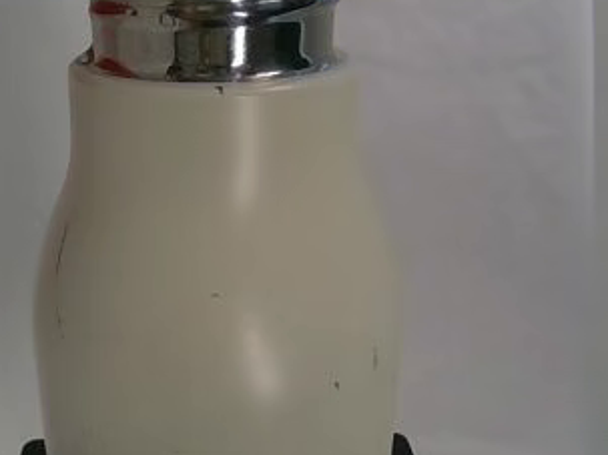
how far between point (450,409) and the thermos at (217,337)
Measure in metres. 0.400 meters.
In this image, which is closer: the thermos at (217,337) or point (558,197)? The thermos at (217,337).
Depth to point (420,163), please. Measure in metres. 0.520 meters.
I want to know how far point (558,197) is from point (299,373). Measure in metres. 0.419 meters.
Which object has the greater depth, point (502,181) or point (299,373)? Point (502,181).
